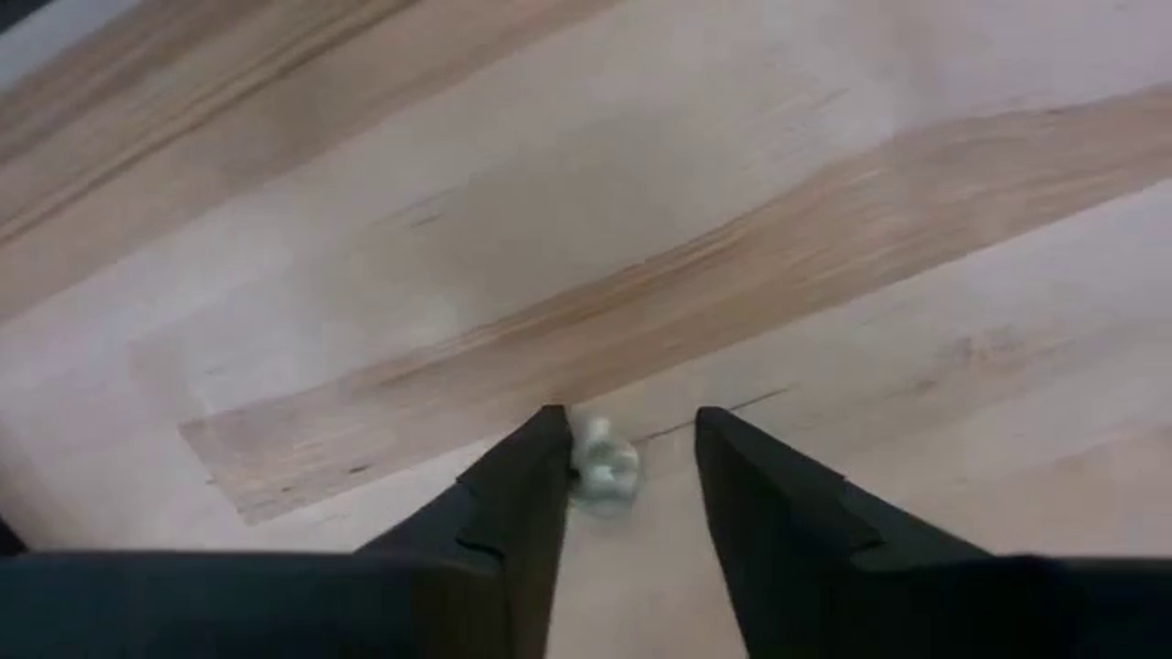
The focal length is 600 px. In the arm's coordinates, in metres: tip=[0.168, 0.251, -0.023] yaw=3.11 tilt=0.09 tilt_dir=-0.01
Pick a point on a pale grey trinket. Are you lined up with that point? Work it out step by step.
Pale grey trinket: pixel (603, 464)
Where the gripper would land: (644, 437)
Offset right in the picture ≈ -0.006 m
Offset up in the picture ≈ 0.004 m
Picture right, in the arm's axes = (cos(yaw), sin(yaw)) = (cos(3.11), sin(3.11)) = (-1.000, 0.032)
Picture up, in the arm's axes = (-sin(yaw), cos(yaw)) = (-0.032, -1.000)
Move = offset right * picture right + offset up * picture up = -0.006 * (-1.000, 0.032) + 0.004 * (-0.032, -1.000) = (0.006, -0.004) m
New position = tip + move = (0.168, 0.251) + (0.006, -0.004) = (0.174, 0.247) m
Distance to move = sqrt(0.006^2 + (-0.004)^2) = 0.007 m
Lined up (within 0.02 m)? 0.007 < 0.02, so yes
